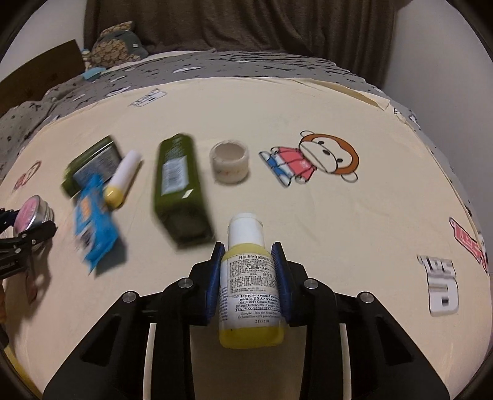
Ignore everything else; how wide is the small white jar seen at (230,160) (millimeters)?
around 32 mm

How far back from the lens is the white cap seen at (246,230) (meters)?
around 0.109 m

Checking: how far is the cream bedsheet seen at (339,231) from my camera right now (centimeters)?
around 13.6 cm

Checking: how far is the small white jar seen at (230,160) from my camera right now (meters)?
around 0.153 m

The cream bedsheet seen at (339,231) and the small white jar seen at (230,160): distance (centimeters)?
around 10.5 cm

